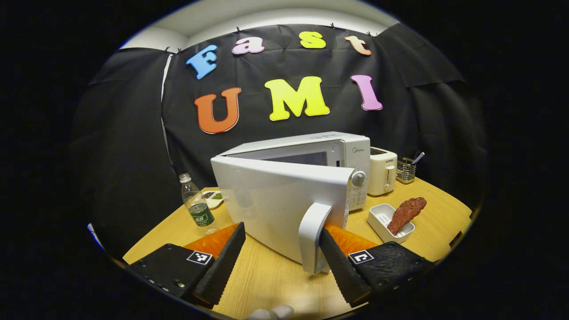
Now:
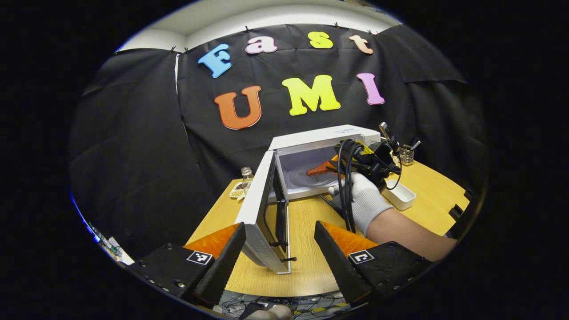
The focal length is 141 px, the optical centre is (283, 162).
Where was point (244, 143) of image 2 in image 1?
[218, 148]
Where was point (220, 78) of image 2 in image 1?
[204, 79]
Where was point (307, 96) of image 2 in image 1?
[291, 99]
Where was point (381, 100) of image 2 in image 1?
[378, 106]
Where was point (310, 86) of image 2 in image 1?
[295, 88]
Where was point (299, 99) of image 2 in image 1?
[281, 103]
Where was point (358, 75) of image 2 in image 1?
[352, 77]
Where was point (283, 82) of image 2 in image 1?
[266, 84]
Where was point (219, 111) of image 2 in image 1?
[197, 113]
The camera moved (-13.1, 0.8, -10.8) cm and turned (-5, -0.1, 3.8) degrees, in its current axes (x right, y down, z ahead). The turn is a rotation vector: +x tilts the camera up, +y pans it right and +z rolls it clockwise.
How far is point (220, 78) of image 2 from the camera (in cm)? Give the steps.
In image 1: (204, 79)
Lens distortion: too large to triangulate
Depth ≈ 69.7 cm
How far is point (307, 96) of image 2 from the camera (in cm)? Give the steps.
In image 1: (291, 99)
Lens distortion: too large to triangulate
Depth ≈ 77.7 cm
